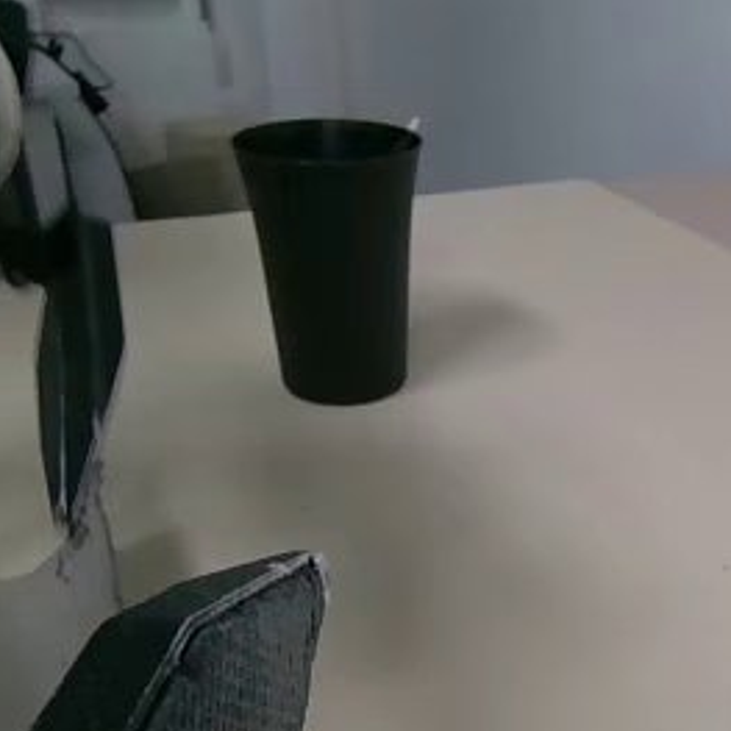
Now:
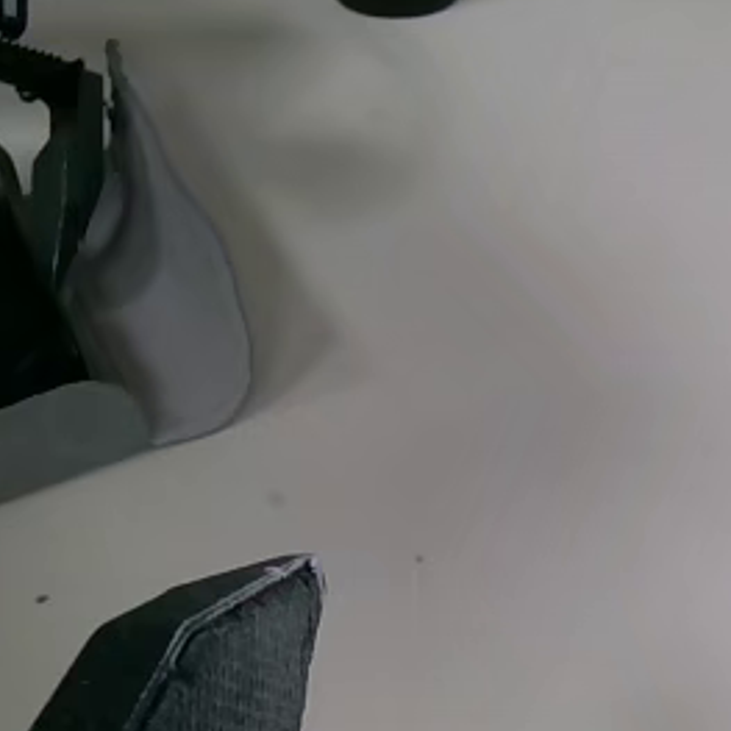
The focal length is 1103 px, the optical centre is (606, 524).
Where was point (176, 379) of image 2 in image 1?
out of view
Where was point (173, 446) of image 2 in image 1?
out of view
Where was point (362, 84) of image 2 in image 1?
[303, 472]
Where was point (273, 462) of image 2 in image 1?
out of view
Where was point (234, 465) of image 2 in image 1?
out of view
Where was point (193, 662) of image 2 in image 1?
on the gripper
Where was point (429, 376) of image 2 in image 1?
out of view
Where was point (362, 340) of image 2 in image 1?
out of view
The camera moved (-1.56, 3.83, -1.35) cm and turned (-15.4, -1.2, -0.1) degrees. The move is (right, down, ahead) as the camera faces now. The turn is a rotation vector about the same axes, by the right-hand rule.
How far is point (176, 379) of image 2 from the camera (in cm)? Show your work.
Same point in image 1: out of view, so can't triangulate
Depth by eye ≈ 32.2 cm
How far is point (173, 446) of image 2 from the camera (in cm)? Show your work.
Same point in image 1: out of view, so can't triangulate
Depth by eye ≈ 30.5 cm
